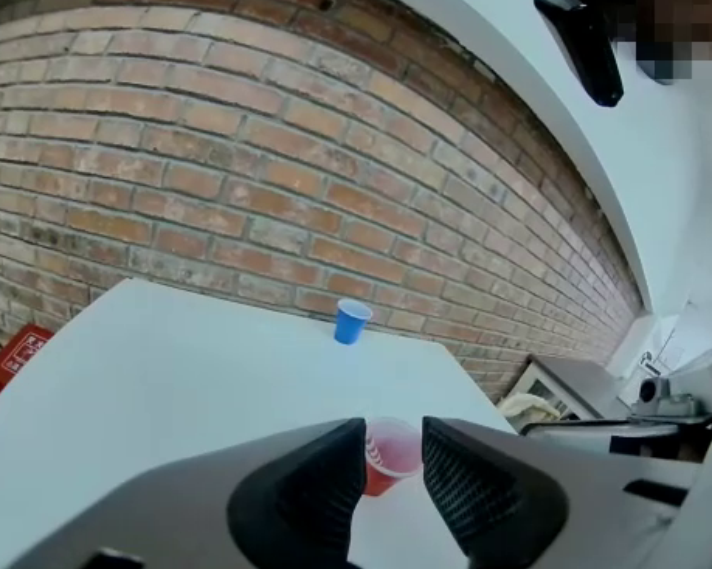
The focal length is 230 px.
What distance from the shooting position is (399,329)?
65.2 centimetres

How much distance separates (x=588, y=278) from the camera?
0.814m

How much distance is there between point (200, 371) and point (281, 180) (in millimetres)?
366

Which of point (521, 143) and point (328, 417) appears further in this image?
point (521, 143)

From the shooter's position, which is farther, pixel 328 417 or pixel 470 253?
pixel 470 253

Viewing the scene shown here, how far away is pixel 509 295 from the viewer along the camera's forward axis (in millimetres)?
710

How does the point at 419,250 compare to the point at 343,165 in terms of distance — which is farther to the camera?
the point at 419,250

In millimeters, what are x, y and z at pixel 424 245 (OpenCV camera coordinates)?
(170, -100, 570)

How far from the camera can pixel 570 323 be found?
91.4 centimetres

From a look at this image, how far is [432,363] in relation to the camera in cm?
55.0

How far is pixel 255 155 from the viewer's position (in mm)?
421

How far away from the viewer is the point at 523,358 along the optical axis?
901 mm

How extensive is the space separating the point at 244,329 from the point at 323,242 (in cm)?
24.1

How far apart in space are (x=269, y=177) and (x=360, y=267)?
0.274 metres

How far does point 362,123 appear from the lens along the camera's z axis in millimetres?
436

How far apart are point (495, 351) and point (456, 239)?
0.543 meters

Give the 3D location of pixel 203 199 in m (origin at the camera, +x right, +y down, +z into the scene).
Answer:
(-0.304, -0.171, 0.429)
